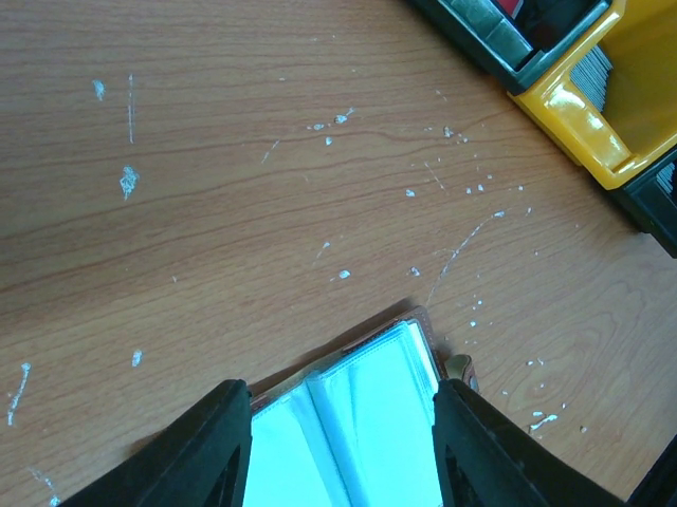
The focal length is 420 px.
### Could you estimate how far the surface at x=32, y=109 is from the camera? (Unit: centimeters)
Approximately 15.3 centimeters.

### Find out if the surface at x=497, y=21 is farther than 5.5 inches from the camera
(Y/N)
Y

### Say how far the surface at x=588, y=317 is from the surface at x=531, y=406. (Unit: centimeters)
Somewhere around 10.1 centimeters.

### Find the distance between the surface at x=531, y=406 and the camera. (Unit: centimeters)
Its depth is about 28.4 centimeters.

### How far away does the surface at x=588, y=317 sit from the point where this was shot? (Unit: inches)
That's 13.1 inches.

